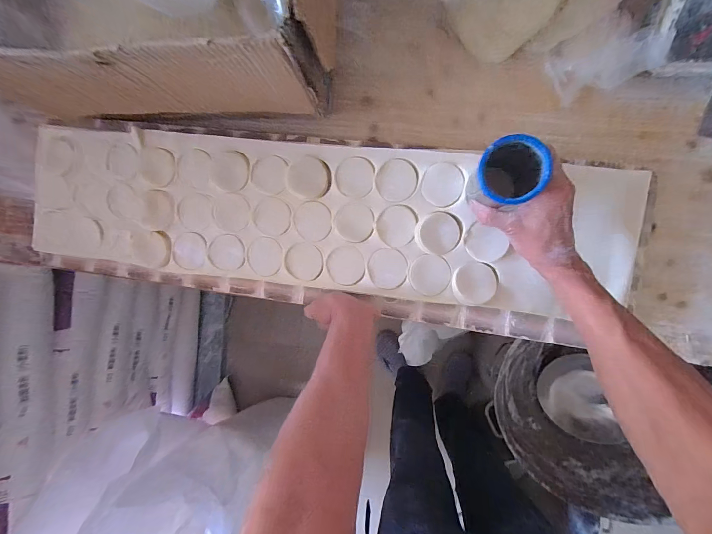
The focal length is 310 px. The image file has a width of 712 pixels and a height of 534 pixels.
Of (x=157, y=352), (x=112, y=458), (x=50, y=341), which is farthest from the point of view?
(x=157, y=352)

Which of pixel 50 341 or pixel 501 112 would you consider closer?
pixel 501 112

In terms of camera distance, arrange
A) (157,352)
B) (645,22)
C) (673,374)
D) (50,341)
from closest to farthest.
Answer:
(673,374) → (645,22) → (50,341) → (157,352)

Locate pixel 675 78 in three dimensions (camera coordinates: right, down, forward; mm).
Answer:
(454, -269, 442)

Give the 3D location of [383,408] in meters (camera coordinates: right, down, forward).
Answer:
(0.108, 0.549, 1.206)

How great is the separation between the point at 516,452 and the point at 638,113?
786 mm

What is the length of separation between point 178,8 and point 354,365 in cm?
55.0

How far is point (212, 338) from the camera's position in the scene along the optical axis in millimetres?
1285

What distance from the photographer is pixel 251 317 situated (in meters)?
1.33

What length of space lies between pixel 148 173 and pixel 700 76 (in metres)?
0.85

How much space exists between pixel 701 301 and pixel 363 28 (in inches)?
26.88

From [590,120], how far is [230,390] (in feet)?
4.64

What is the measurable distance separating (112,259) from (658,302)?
912 mm

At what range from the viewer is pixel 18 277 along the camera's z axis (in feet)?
2.16

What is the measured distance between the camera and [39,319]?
2.318 ft

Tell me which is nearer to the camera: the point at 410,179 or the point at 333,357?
the point at 333,357

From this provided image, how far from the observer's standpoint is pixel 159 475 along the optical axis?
34.73 inches

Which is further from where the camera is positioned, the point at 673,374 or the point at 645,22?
the point at 645,22

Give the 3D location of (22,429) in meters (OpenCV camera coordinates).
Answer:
(-0.753, 0.367, 0.702)

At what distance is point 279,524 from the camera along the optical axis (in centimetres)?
23.8

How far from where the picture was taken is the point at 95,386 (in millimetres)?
847

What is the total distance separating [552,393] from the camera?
847 mm

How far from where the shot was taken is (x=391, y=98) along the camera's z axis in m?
0.52
